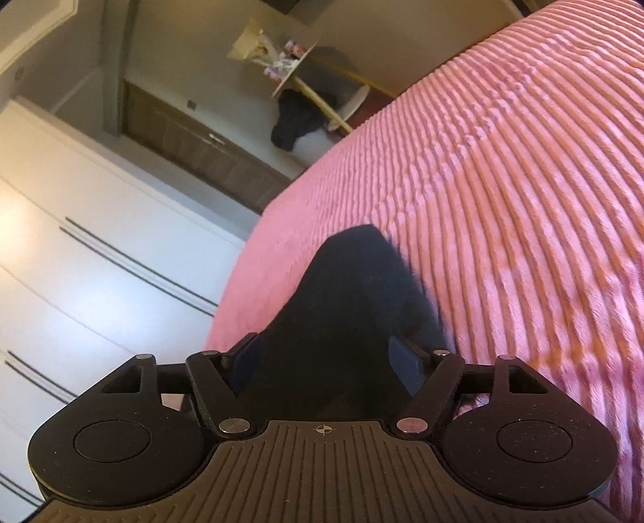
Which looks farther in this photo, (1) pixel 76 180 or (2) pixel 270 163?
(2) pixel 270 163

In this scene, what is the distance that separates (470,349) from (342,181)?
410mm

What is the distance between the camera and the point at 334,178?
22.47 inches

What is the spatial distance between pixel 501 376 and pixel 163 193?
6.426 feet

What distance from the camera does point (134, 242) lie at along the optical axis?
151.0 cm

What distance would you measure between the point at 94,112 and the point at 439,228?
383.1 centimetres

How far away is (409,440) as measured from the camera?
5.5 centimetres

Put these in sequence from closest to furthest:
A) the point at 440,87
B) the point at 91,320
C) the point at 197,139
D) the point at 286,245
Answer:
the point at 440,87
the point at 286,245
the point at 91,320
the point at 197,139

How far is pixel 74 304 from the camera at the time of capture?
1.249m

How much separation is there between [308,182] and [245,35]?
1.565 m

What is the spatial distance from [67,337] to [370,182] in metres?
1.701

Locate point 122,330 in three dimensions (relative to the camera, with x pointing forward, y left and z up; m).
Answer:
(1.380, 1.083, -0.314)

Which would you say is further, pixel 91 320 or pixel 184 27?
pixel 184 27

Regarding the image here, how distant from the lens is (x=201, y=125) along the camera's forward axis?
2592mm

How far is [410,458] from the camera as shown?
0.159ft

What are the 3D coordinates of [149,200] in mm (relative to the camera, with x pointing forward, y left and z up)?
(1597, 1045, 434)

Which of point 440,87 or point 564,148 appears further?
point 440,87

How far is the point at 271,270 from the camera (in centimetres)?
66.5

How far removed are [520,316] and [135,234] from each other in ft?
6.020

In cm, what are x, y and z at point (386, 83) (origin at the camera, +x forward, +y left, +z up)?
(169.9, -41.8, 124.0)

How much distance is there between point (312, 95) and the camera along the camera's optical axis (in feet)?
5.427

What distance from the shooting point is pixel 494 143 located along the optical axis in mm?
236

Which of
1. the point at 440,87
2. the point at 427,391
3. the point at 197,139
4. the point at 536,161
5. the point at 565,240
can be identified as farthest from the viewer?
the point at 197,139
